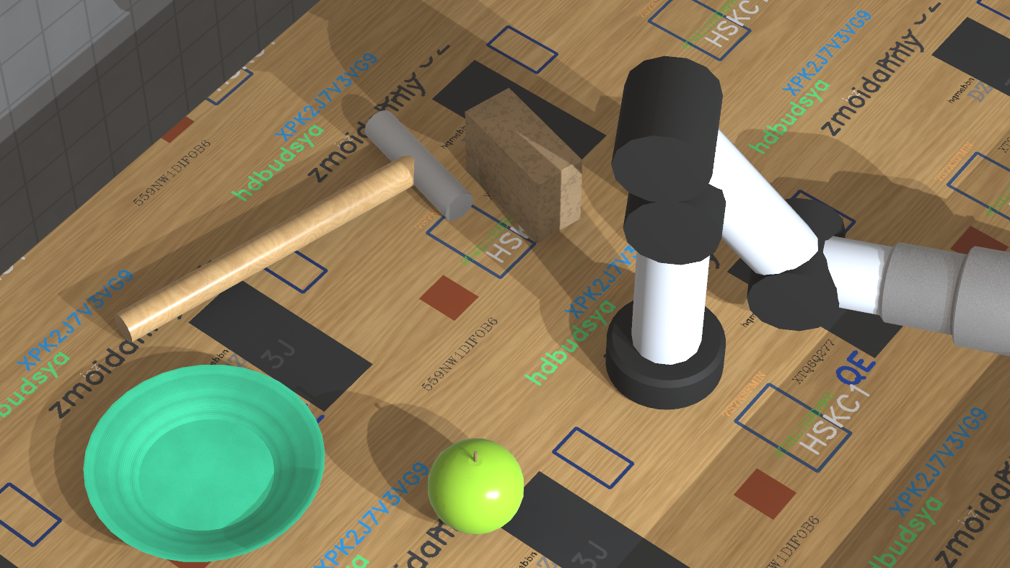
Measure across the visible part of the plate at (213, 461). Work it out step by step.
Physical span ≈ 17.2 cm
Edge pixels: (84, 480), (323, 446)
Apparent span = √((323 - 84)² + (480 - 446)²) = 241 px
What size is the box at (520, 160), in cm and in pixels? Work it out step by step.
Physical span ≈ 12.1 cm
Edge pixels: (469, 109), (577, 219)
Apparent span = √((577 - 469)² + (219 - 109)²) = 154 px
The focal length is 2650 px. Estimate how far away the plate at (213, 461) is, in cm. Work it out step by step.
Depth = focal length · physical span / apparent span = 2650 · 17.2 / 241 = 189.1 cm
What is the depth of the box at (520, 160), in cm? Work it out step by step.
Depth = focal length · physical span / apparent span = 2650 · 12.1 / 154 = 208.2 cm
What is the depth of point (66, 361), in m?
1.990
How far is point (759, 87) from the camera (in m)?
2.167
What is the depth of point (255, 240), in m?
2.032
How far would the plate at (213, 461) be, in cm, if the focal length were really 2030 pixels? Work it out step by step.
Depth = focal length · physical span / apparent span = 2030 · 17.2 / 241 = 144.9 cm
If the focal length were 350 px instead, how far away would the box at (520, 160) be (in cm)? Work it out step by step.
Depth = focal length · physical span / apparent span = 350 · 12.1 / 154 = 27.5 cm
